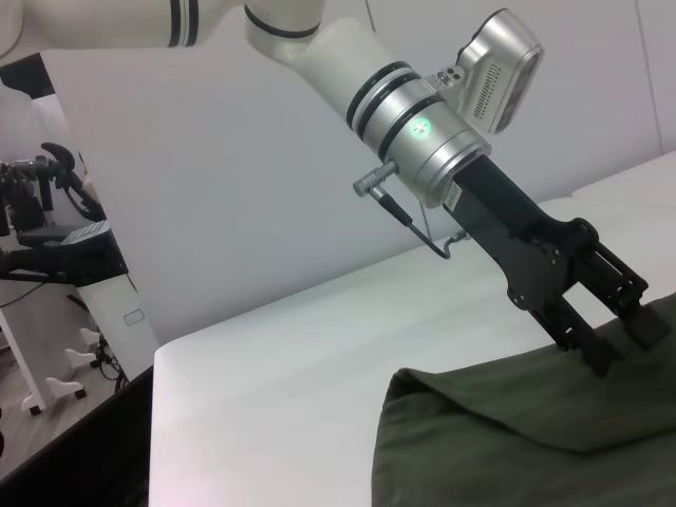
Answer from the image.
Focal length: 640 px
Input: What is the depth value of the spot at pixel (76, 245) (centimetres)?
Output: 164.4 cm or so.
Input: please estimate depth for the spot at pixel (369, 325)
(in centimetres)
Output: 66.0 cm or so.
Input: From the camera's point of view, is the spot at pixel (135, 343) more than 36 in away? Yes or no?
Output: Yes.
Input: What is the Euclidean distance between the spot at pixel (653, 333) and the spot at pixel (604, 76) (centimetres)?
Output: Just about 64.7 cm.
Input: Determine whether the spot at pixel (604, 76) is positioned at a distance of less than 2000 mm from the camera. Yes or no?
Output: Yes.
